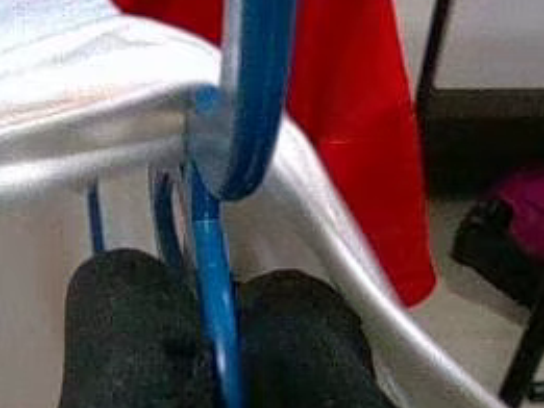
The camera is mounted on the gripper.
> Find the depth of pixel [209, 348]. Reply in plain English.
Looking through the camera, pixel [209, 348] is about 0.076 m away.
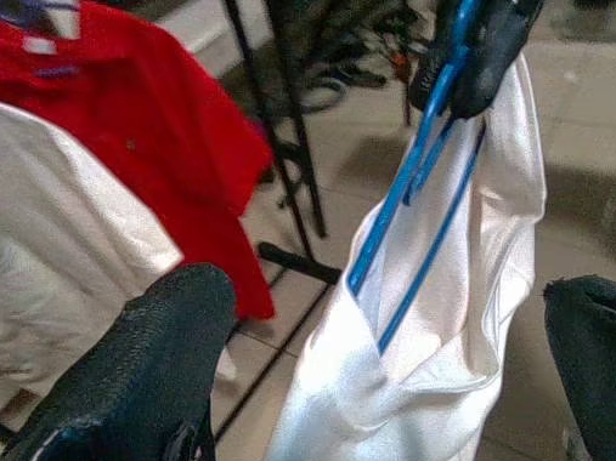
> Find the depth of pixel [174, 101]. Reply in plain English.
Looking through the camera, pixel [174, 101] is about 0.671 m away.
